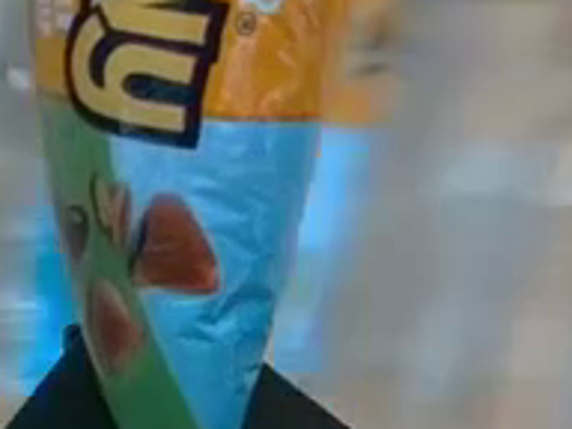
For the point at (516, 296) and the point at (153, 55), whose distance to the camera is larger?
The point at (516, 296).
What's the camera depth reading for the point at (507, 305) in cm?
24.1 cm.
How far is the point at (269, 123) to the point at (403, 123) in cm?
15.0 cm.
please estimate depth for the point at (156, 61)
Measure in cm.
7.6 cm.
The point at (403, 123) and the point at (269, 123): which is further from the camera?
The point at (403, 123).
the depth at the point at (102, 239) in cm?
8.1 cm.
